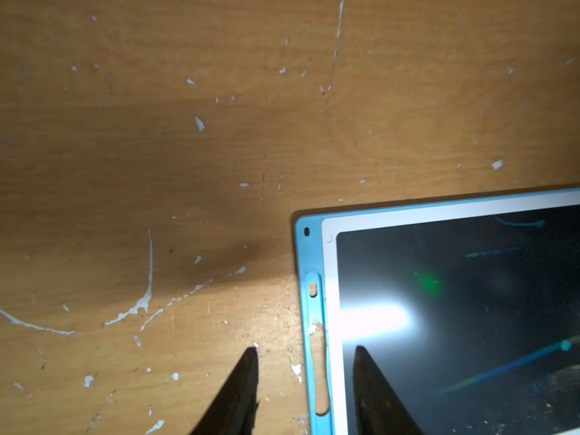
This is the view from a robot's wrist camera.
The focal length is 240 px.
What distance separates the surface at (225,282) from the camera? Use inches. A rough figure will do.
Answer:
approximately 6 in
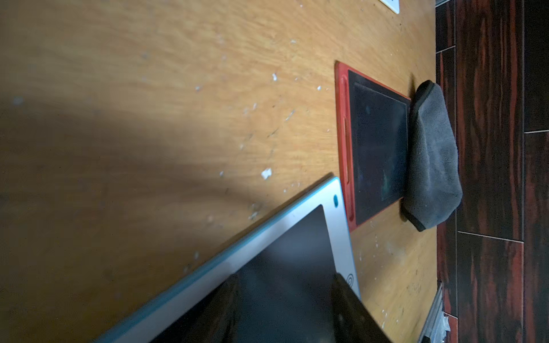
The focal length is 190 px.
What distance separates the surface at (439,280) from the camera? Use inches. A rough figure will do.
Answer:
approximately 21 in
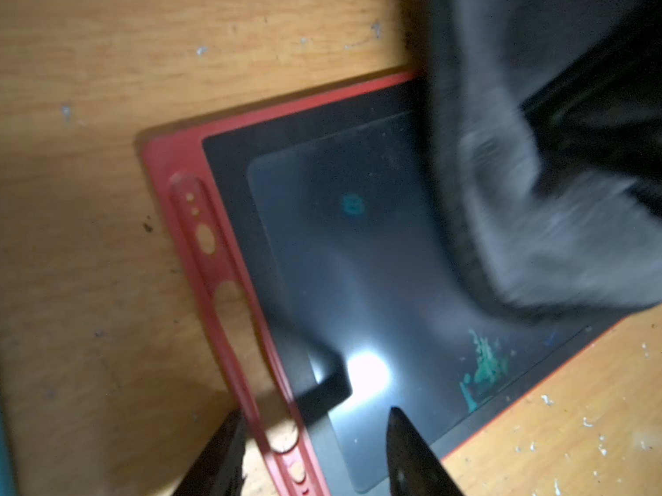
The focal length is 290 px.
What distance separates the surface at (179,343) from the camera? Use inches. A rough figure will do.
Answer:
approximately 3 in
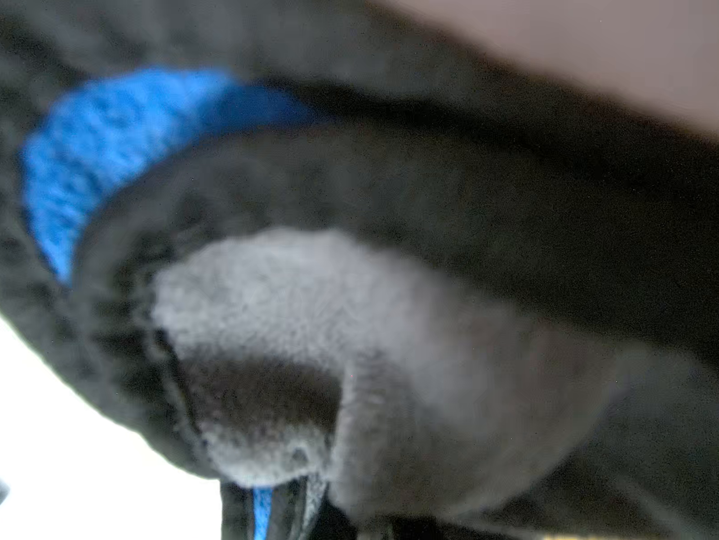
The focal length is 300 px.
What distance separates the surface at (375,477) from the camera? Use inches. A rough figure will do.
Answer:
approximately 3 in
